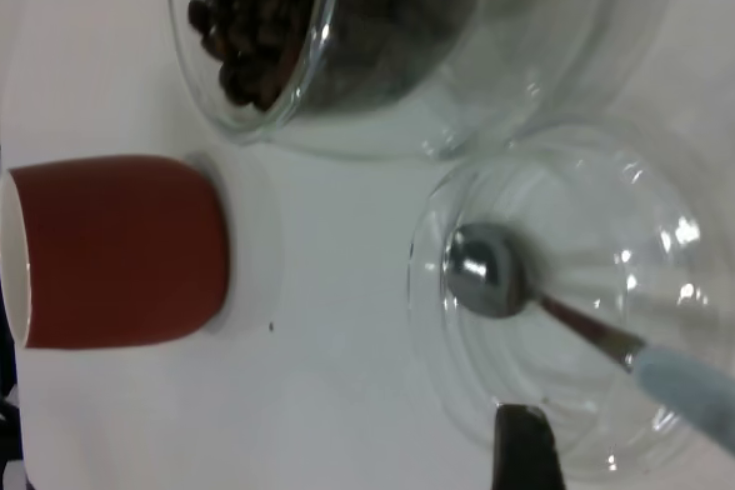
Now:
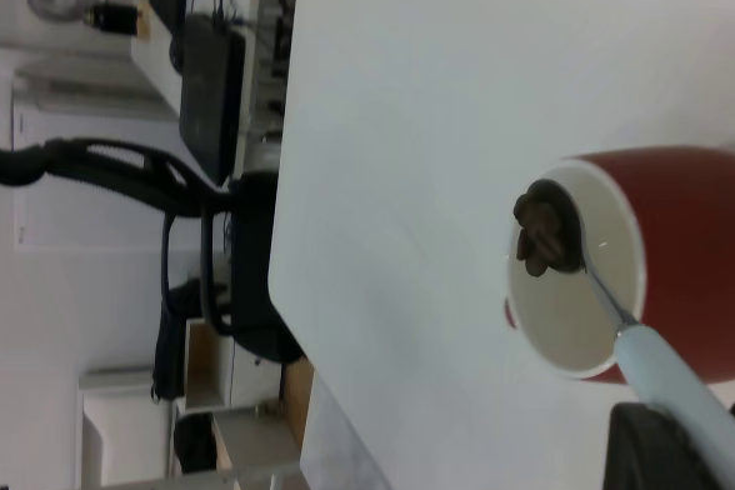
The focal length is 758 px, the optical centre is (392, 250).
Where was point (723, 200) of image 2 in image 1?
[112, 179]
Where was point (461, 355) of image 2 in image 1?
[119, 431]
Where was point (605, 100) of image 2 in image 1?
hidden
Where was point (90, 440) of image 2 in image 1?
out of view
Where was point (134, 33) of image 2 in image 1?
out of view
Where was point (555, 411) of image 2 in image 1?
[163, 438]
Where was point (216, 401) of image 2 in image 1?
out of view
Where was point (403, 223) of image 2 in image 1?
hidden
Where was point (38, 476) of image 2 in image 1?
out of view
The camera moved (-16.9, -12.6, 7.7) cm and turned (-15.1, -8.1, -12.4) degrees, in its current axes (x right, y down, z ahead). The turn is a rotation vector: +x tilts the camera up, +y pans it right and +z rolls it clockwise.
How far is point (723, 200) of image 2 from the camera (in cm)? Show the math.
Match in image 1: (112, 179)
Lens distortion: small
Corrected for the turn = (112, 179) rotated by (15.1, 8.1, 12.4) degrees = (257, -75)
Disparity in x = 257 - 723 = -466 px
Pixels from centre = 257 - 392 = -135 px
Depth = (focal length * move right - pixels from centre * move ahead) / disparity = (758 * (-16.9) - (-135) * 7.7) / (-466) = (-12810.2 - (-1039.5)) / (-466) = -11770.7 / (-466) = 25.3 cm
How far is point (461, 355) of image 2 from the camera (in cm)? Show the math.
Match in image 1: (119, 431)
Lens distortion: small
Corrected for the turn = (119, 431) rotated by (15.1, 8.1, 12.4) degrees = (229, 178)
Disparity in x = 229 - 461 = -232 px
Pixels from centre = 229 - 392 = -163 px
Depth = (focal length * move right - pixels from centre * move ahead) / disparity = (758 * (-16.9) - (-163) * 7.7) / (-232) = (-12810.2 - (-1255.1)) / (-232) = -11555.1 / (-232) = 49.8 cm
